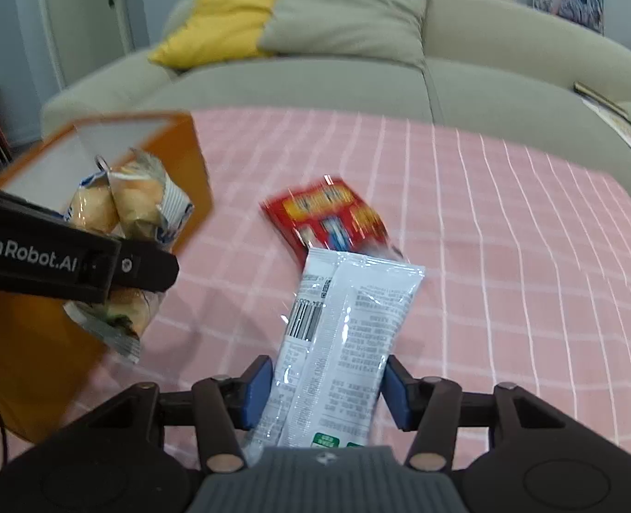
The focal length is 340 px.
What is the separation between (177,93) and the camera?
719 millimetres

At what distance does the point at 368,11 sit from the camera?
30.29 inches

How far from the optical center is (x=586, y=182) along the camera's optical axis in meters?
0.396

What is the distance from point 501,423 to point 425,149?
42.6cm

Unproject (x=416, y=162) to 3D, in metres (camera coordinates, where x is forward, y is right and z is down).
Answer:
(0.409, 0.125, -0.119)

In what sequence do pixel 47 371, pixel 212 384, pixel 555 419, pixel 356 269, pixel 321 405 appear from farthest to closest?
pixel 47 371
pixel 356 269
pixel 321 405
pixel 212 384
pixel 555 419

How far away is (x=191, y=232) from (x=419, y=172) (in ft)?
0.866

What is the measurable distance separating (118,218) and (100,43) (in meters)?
2.886

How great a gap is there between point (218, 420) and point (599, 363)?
28.9cm

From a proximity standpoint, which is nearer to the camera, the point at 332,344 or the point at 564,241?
the point at 332,344

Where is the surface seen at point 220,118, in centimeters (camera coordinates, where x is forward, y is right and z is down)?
(54.7, -16.2, -23.8)

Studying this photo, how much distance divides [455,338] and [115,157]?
0.406 metres

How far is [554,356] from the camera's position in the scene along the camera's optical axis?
0.213m

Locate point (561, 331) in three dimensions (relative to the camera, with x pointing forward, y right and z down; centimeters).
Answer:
(22.7, 20.1, 5.8)

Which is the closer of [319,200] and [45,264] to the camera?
[45,264]

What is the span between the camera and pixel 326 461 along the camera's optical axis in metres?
0.054

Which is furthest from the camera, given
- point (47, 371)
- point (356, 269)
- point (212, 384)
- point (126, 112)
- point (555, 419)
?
point (126, 112)

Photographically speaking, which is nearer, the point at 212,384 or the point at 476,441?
the point at 212,384

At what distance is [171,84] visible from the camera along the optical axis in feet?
2.648

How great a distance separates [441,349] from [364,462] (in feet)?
0.630

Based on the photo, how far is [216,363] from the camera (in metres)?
0.230

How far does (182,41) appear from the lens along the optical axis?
84.1 cm

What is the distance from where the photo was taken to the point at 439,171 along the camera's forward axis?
0.394m
